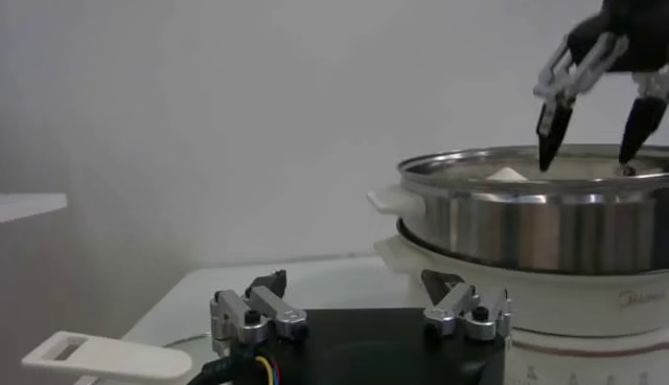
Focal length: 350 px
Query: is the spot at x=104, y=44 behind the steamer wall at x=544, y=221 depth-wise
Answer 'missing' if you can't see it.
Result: Yes.
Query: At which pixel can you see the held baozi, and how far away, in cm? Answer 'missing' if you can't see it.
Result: missing
